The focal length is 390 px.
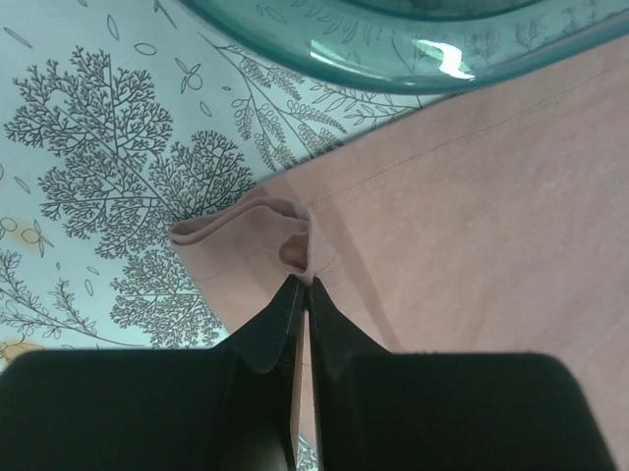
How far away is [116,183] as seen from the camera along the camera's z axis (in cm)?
16.0

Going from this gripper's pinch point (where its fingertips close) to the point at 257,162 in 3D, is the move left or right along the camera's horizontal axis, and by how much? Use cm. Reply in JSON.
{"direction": "left", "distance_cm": 2.0}

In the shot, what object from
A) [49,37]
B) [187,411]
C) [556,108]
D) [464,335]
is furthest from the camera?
[464,335]

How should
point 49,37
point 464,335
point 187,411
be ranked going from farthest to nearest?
point 464,335
point 49,37
point 187,411

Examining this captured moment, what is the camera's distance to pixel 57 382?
3.2 cm

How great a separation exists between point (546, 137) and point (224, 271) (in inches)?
6.69

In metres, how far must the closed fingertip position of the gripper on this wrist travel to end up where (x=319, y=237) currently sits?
0.040

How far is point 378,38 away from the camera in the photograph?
0.149m

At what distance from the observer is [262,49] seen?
146 millimetres

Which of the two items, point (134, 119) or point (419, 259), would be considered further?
point (419, 259)

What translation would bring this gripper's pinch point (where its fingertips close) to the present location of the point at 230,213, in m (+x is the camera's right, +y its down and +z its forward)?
(-0.032, -0.029, 0.021)

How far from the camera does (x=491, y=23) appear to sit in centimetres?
15.6

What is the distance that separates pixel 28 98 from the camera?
5.54 inches

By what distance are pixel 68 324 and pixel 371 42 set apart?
0.187 m

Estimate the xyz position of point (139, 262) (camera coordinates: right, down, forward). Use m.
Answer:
(-0.077, 0.011, 0.177)

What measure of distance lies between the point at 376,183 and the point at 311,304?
0.295 feet

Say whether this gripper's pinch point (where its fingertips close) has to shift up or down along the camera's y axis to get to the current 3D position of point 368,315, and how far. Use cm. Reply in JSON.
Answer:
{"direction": "down", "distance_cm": 2.4}

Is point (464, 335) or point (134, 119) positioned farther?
point (464, 335)

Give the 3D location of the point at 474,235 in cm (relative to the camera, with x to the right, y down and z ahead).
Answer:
(9.0, -0.2, 20.6)

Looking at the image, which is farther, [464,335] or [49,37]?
[464,335]

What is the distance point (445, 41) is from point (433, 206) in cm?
7.5

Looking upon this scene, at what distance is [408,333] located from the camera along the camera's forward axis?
8.91 inches

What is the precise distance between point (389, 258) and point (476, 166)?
62mm

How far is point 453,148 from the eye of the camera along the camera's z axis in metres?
0.181

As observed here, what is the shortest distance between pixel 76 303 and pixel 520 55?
9.04 inches

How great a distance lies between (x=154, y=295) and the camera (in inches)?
7.34

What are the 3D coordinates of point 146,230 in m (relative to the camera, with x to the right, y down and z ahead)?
(-0.071, -0.004, 0.171)
